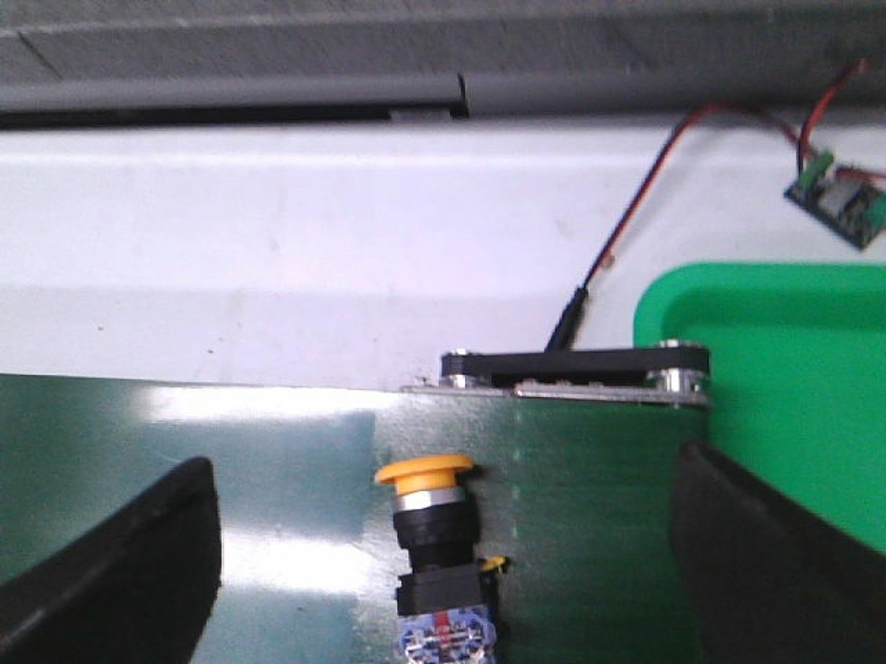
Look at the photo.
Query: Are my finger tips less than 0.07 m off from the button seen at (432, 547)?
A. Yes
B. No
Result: B
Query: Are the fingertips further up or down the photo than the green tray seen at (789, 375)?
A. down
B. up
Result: A
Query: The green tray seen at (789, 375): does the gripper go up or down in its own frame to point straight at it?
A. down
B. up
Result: A
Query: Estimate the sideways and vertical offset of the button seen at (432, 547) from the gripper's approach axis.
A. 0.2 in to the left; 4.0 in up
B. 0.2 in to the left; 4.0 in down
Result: B
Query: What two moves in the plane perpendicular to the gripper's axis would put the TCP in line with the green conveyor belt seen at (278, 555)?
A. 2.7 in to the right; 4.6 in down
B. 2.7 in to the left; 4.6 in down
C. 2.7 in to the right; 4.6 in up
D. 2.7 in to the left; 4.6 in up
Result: B
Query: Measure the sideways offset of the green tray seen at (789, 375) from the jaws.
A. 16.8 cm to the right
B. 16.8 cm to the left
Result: A
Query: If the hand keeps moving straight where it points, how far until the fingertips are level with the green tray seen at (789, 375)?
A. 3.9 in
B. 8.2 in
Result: B
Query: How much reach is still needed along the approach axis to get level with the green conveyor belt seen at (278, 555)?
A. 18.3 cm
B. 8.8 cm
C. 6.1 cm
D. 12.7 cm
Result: D
